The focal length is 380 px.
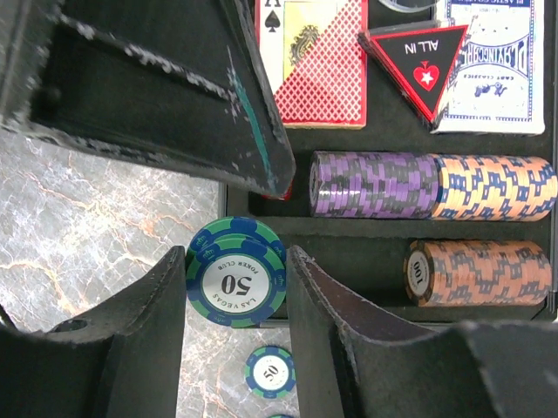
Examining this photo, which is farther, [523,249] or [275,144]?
[523,249]

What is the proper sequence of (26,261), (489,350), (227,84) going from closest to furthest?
(489,350)
(227,84)
(26,261)

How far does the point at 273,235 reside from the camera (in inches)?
5.66

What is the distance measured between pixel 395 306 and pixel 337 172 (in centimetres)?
9.1

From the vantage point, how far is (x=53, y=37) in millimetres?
74

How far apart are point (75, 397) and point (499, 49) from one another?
272mm

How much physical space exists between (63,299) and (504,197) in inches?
12.31

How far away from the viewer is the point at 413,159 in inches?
8.76

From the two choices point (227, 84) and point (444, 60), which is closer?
point (227, 84)

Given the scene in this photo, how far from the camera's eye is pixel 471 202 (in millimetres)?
223

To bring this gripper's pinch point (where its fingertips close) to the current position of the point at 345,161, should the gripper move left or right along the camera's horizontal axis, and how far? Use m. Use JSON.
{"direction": "right", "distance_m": 0.054}

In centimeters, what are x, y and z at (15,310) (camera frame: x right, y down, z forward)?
(-21.1, 8.2, 28.0)

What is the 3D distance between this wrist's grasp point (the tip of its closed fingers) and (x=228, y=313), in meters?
0.03

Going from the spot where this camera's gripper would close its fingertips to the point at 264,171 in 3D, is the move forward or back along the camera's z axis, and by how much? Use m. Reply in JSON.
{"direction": "back", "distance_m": 0.028}

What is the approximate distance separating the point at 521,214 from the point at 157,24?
0.23 meters

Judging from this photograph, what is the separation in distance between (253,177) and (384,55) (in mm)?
142

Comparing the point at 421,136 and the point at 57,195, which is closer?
the point at 421,136

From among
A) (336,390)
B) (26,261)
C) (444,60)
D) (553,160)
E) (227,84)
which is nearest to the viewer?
(336,390)

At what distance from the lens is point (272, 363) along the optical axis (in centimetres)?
28.6

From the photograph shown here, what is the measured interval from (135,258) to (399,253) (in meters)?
0.19

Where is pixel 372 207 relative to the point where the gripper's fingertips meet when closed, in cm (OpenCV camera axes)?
(6.9, -1.8, 7.1)

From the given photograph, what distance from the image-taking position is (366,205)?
21.8 centimetres

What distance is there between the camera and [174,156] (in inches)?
3.96

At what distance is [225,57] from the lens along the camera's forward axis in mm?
100

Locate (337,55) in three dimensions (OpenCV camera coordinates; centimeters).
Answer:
(3.4, -8.9, 22.2)

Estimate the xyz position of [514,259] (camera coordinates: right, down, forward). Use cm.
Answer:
(13.3, 2.9, 22.7)

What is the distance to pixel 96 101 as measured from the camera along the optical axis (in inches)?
3.31
